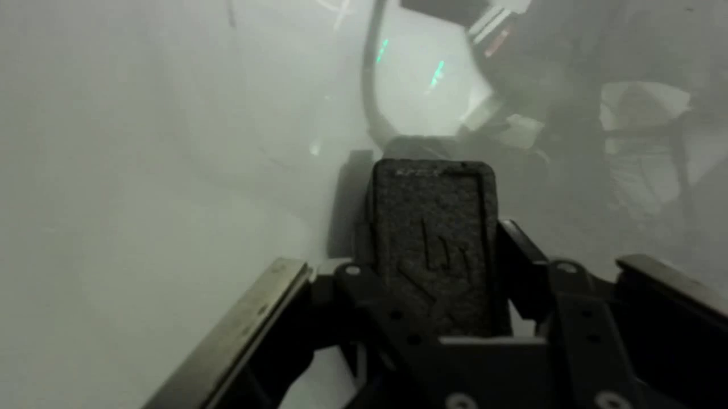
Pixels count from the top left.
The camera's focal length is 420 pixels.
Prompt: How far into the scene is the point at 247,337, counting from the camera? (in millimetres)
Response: Around 93 mm

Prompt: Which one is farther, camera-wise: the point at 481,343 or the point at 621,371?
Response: The point at 481,343

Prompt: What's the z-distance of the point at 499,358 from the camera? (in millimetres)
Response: Around 91 mm

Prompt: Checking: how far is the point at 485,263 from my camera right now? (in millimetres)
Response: Around 154 mm

